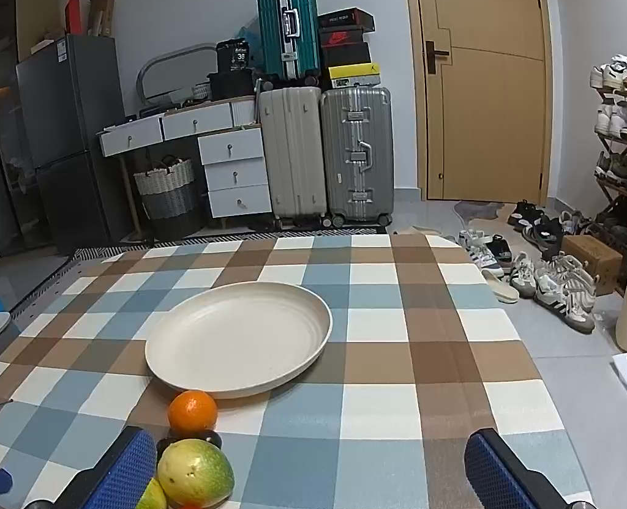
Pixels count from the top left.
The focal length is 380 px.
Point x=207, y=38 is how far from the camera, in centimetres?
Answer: I'd say 232.9 centimetres.
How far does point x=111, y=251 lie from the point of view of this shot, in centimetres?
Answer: The camera is 223.8 centimetres from point x=111, y=251.
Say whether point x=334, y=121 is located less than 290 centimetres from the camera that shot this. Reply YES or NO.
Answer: YES
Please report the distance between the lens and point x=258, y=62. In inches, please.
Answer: Maybe 83.1 inches.
